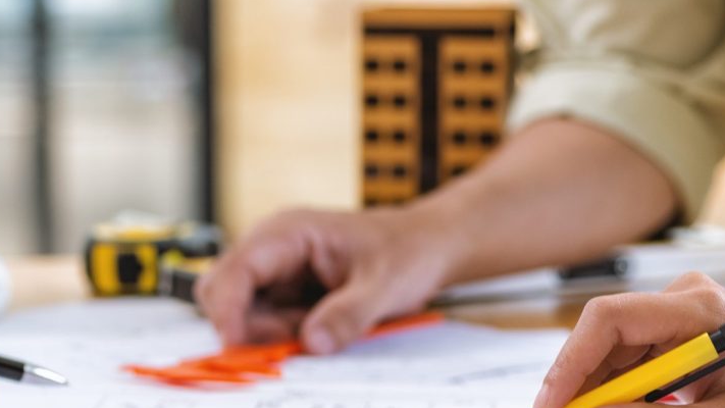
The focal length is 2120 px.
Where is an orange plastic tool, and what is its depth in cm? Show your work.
Location: (257, 360)
Opposite edges: (125, 369), (442, 319)
Apparent size = sqrt((442 - 125)**2 + (369 - 319)**2) = 321 px
Real size ~ 15.2 cm
Depth = focal length * real size / apparent size = 2120 * 15.2 / 321 = 100.4 cm
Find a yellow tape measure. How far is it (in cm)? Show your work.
Location: (143, 252)
Opposite edges: (86, 266), (220, 234)
Apparent size = sqrt((220 - 86)**2 + (266 - 234)**2) = 138 px
Real size ~ 8.0 cm
Depth = focal length * real size / apparent size = 2120 * 8.0 / 138 = 122.9 cm
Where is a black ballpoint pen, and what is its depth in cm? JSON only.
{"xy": [22, 371], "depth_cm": 92.6}
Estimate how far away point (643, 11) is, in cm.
124.6
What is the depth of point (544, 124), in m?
1.226
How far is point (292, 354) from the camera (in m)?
1.042
